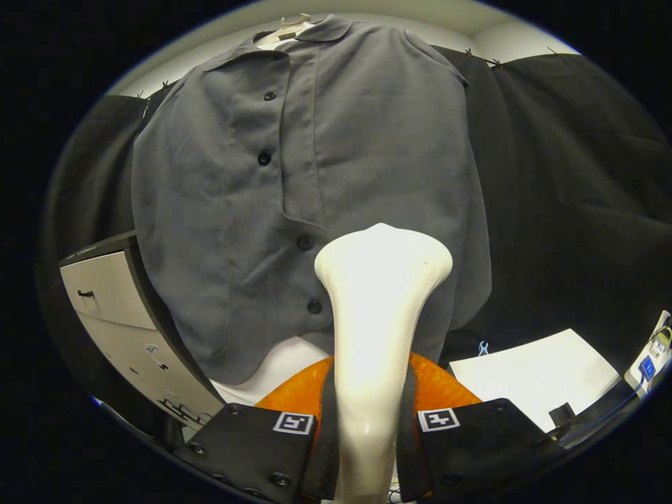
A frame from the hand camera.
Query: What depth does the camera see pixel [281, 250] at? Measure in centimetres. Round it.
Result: around 21cm
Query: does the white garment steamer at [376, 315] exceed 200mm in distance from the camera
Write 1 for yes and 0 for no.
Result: 0
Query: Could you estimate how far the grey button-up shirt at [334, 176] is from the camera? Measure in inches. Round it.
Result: around 8in
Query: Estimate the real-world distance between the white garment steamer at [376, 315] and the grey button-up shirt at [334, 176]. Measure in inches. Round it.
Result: around 6in
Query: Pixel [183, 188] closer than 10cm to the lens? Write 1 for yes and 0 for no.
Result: 0
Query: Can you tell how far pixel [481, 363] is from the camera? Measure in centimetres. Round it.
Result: around 30cm
